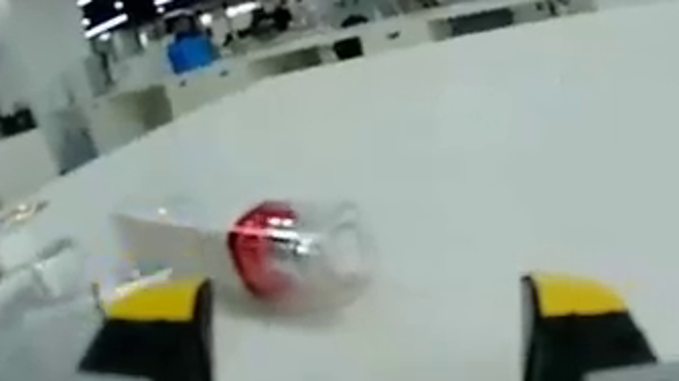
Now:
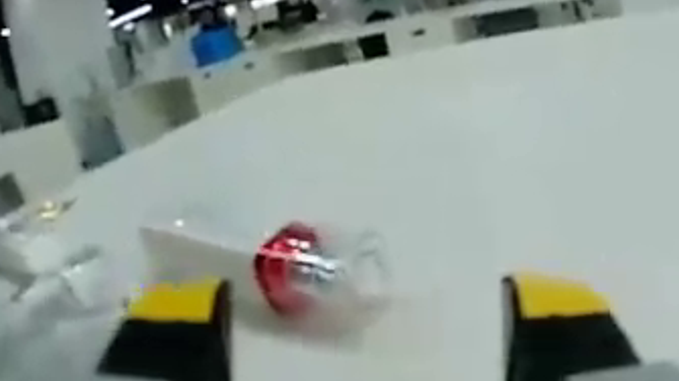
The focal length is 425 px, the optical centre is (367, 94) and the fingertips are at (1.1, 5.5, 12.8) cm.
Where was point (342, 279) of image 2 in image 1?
[320, 254]
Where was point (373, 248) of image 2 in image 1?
[350, 221]
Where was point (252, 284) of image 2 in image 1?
[227, 265]
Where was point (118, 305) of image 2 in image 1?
[87, 290]
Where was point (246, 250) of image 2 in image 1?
[219, 229]
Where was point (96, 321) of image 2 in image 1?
[65, 308]
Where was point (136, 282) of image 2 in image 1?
[109, 272]
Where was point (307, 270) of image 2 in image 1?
[283, 246]
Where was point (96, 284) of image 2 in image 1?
[66, 273]
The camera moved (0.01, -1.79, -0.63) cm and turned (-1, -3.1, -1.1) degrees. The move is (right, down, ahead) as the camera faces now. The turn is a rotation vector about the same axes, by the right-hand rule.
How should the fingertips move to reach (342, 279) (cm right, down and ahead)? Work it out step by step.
In image 1: (320, 254)
Lens distortion: too large to triangulate
Depth ≈ 16.5 cm
Right of the camera ≈ -1.0 cm
Down from the camera ≈ 7.7 cm
Offset = (right, down, depth) − fingertips = (-1.0, 7.7, 16.5) − (1.1, 5.5, 12.8) = (-2.1, 2.2, 3.7) cm
If I closed now, would that point be between the fingertips? no
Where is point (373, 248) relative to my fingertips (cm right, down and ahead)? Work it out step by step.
In image 1: (350, 221)
Lens distortion: too large to triangulate
Depth ≈ 17.4 cm
Right of the camera ≈ 0.3 cm
Down from the camera ≈ 6.6 cm
Offset = (right, down, depth) − fingertips = (0.3, 6.6, 17.4) − (1.1, 5.5, 12.8) = (-0.8, 1.1, 4.6) cm
If I closed now, would that point be between the fingertips? no
